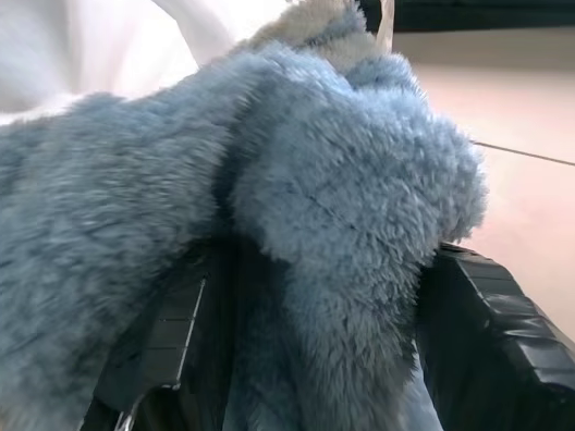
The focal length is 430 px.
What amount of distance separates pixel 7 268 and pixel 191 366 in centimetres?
3.6

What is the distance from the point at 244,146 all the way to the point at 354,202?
0.023 meters

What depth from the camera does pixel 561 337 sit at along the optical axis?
2.44 inches

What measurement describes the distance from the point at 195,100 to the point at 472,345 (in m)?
0.063

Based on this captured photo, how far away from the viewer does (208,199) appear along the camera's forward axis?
79 mm

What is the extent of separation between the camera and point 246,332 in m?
0.087

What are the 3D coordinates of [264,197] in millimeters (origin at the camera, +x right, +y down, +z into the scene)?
(-4, -3, 79)

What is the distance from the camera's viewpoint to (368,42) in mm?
118

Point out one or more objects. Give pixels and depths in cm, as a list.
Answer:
- towel (260,200): 7.9 cm

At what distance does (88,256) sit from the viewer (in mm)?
72

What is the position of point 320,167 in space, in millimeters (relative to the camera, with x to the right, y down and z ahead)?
(6, -8, 76)

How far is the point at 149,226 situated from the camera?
7.4 cm

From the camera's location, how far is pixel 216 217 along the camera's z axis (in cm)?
8.2

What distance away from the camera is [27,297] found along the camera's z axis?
69mm

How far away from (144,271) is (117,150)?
2.2cm
